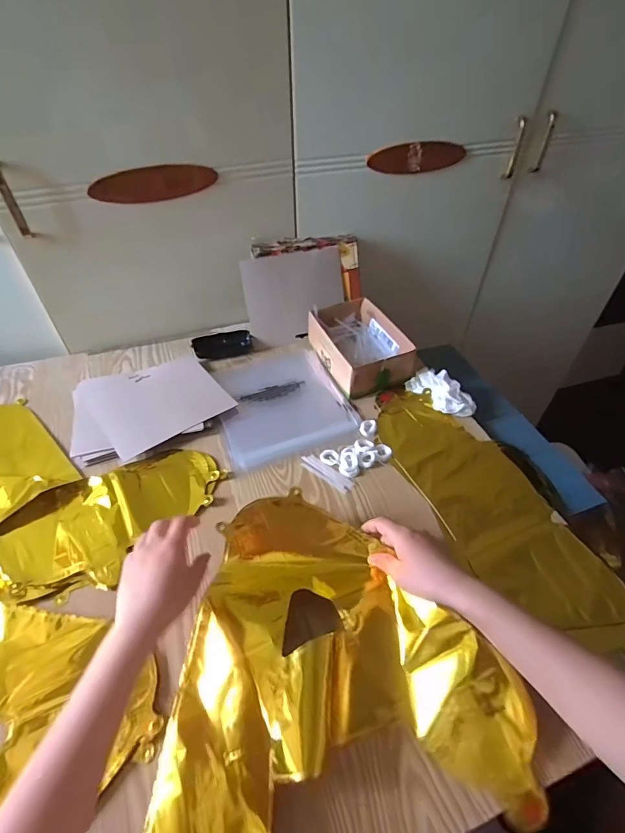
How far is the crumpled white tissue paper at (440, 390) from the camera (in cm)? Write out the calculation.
Edges: (415, 374), (474, 413)
Real span ≈ 11.7 cm
Span in pixels = √((474 - 415)² + (413 - 374)²) = 71 px
Focal length ≈ 410 px
Depth = focal length · real span / span in pixels = 410 · 11.7 / 71 = 67.6 cm
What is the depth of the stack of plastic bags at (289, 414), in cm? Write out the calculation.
Edges: (227, 453), (358, 415)
Real span ≈ 23.0 cm
Span in pixels = √((358 - 227)² + (453 - 415)²) = 136 px
Depth = focal length · real span / span in pixels = 410 · 23.0 / 136 = 69.3 cm
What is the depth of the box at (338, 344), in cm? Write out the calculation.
Edges: (336, 304), (393, 386)
Real span ≈ 17.9 cm
Span in pixels = √((393 - 336)² + (386 - 304)²) = 100 px
Depth = focal length · real span / span in pixels = 410 · 17.9 / 100 = 73.4 cm
